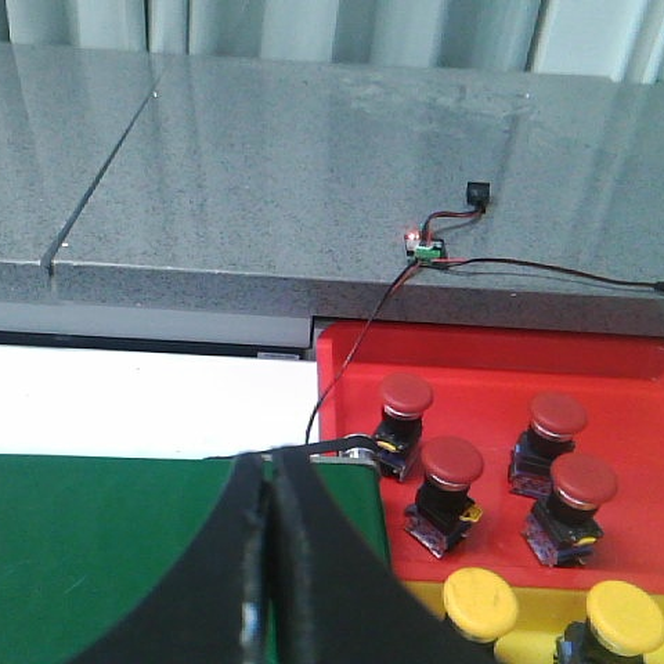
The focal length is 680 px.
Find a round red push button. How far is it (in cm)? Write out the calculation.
Position in the image: (584, 480)
Endpoints: (584, 454), (584, 508)
Size in the image = 508 − 454 = 54 px
True size ≈ 3.4 cm
Depth = focal length × true size ÷ size in the image = 680 × 3.4 ÷ 54 = 42.8 cm
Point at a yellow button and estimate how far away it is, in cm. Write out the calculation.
Position in the image: (627, 621)
Endpoints: (589, 619), (663, 619)
Size in the image = 663 − 589 = 74 px
True size ≈ 3.6 cm
Depth = focal length × true size ÷ size in the image = 680 × 3.6 ÷ 74 = 33.1 cm
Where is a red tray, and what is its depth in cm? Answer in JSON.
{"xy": [646, 393], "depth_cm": 59.4}
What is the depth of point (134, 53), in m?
1.058
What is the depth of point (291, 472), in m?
0.103
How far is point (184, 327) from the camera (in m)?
0.611
